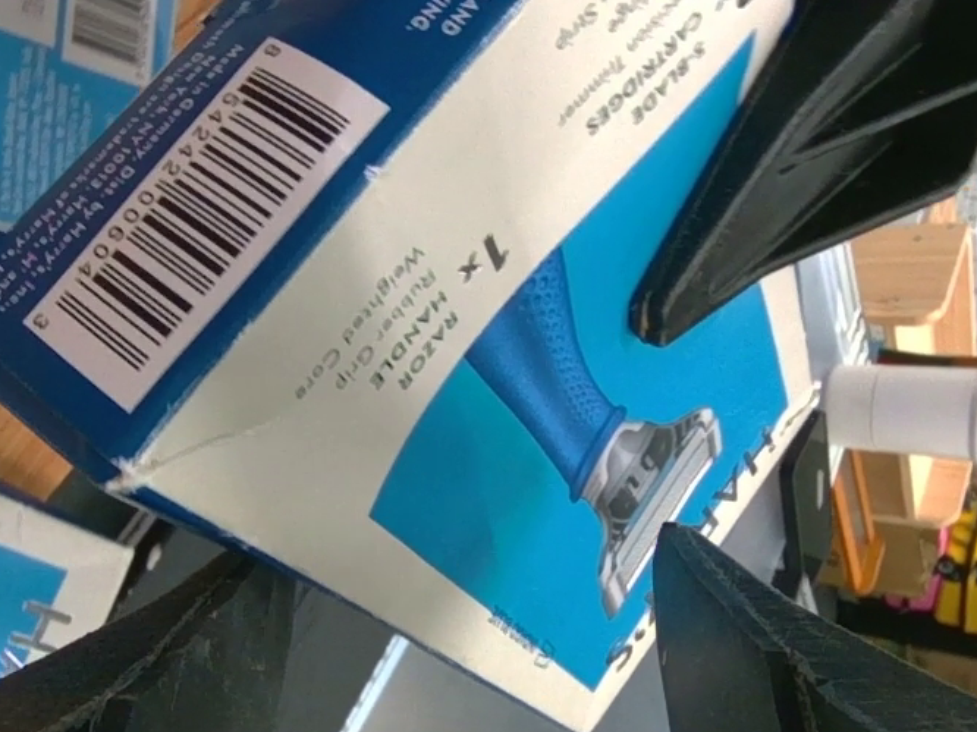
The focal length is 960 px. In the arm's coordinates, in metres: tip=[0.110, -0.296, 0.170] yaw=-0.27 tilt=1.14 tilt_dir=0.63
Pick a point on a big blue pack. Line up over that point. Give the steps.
Big blue pack: pixel (288, 316)
Going straight down, the gripper lands at: (475, 544)
Error right in the picture ≈ -0.046 m
Error up in the picture ≈ 0.034 m
Picture right, in the arm's axes = (cos(yaw), sin(yaw)) = (cos(-0.27), sin(-0.27)) = (0.964, -0.267)
Picture up, in the arm's axes = (-sin(yaw), cos(yaw)) = (0.267, 0.964)
Move = error right × picture right + error up × picture up = -0.046 × (0.964, -0.267) + 0.034 × (0.267, 0.964) = (-0.035, 0.045) m
Target = tip + move = (0.110, -0.296) + (-0.035, 0.045) = (0.075, -0.251) m
Length of the move = √((-0.035)² + 0.045²) = 0.057 m
Lined up already (within 0.02 m)? 0.057 ≥ 0.02, so no
